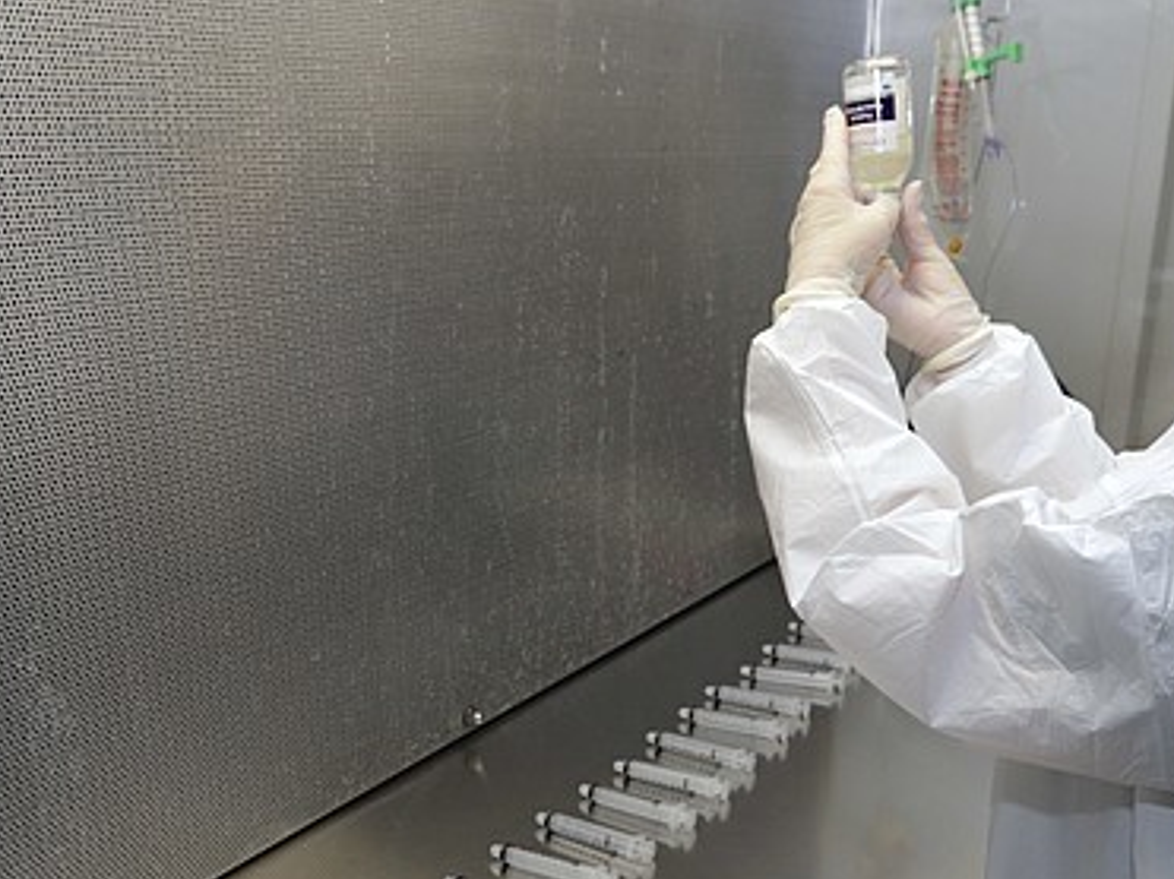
> Where along the depth axis is the white latex glove at 833,226, counting from the camera? Give it in cm.
Close to 106.3 cm.
